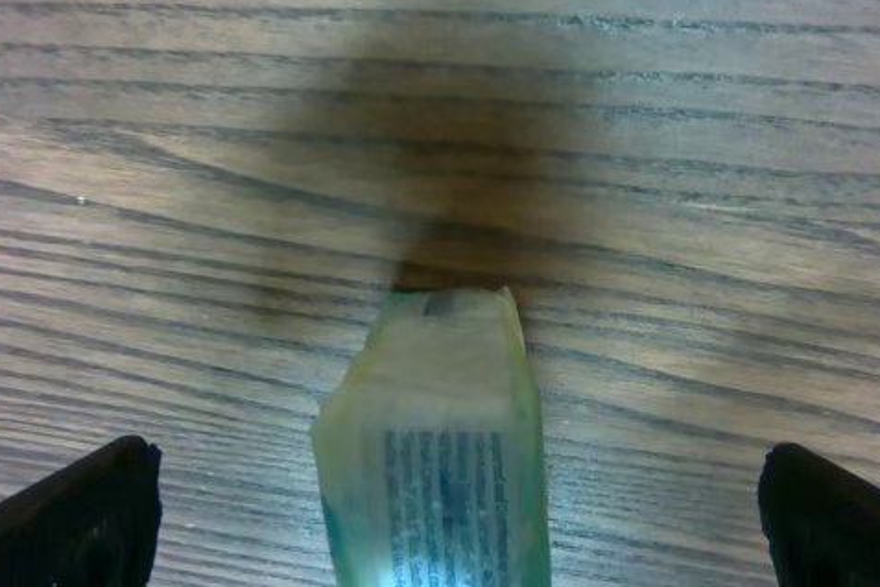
<question>What's the distance from the claw tips to the teal packet?</question>
<answer>0.016 metres.</answer>
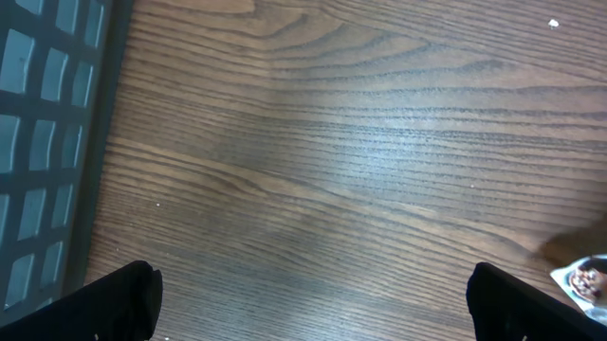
<question>What's the distance from the claw tips to the packet?</question>
<answer>0.238 metres.</answer>
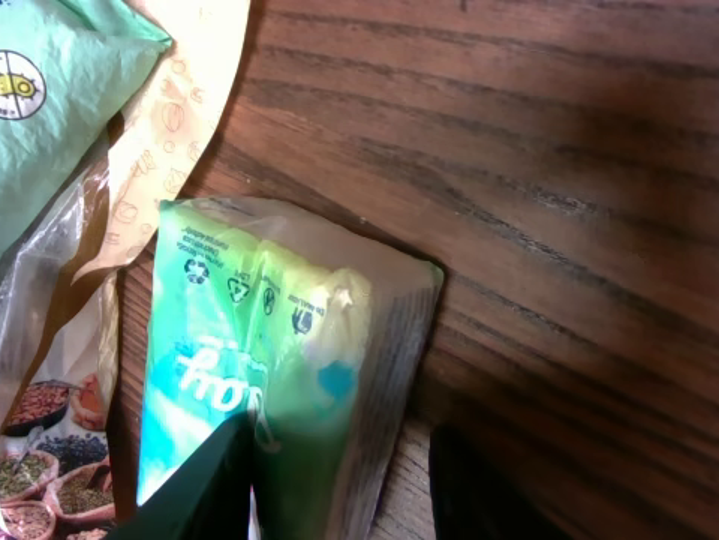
<question>What's the distance from the claw tips to the teal packet seen at 292,305?</question>
<answer>0.035 metres.</answer>
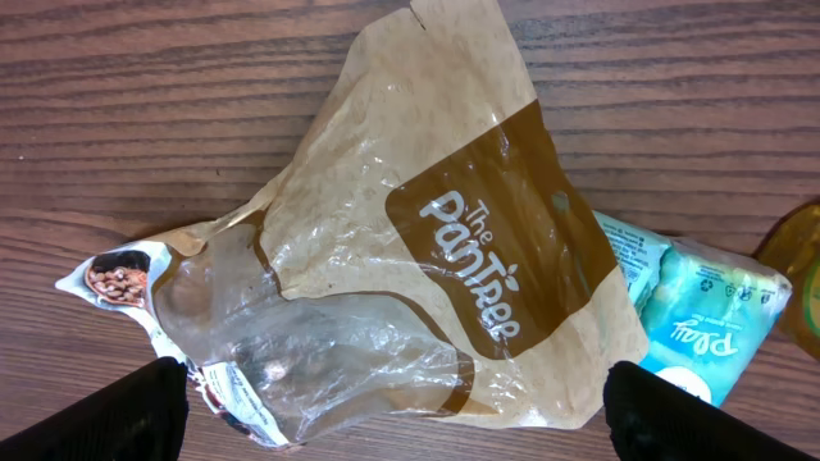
<question>What's the distance from the claw tips to the brown packet seen at 405,287?</question>
<answer>0.048 metres.</answer>
